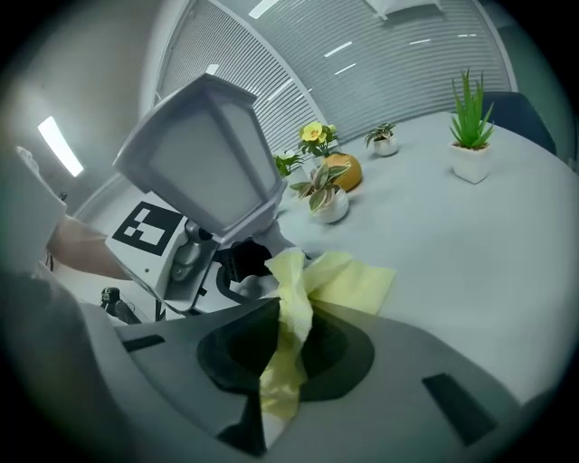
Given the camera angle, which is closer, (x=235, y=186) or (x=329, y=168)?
(x=235, y=186)

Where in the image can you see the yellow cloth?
(348, 282)

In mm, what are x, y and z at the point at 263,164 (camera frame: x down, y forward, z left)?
(-39, 77, 14)

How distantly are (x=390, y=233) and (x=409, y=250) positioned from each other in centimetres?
3.2

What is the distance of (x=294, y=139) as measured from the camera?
756 mm

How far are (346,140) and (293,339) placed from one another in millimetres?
867

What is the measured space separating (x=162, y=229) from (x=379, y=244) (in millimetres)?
236

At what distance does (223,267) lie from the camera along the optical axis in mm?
134

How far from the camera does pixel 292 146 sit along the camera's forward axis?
0.796m

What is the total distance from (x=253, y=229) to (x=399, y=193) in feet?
0.709

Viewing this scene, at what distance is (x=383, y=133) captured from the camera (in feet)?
0.755

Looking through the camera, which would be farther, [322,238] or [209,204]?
[322,238]

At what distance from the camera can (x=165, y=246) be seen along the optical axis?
10.7cm

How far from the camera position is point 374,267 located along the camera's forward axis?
0.397ft

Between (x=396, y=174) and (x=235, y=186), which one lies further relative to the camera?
(x=396, y=174)

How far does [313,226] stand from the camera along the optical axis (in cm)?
23.9

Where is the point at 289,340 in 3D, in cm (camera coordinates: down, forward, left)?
(7.0, 7.3, -0.1)

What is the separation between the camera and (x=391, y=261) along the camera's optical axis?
0.378 ft
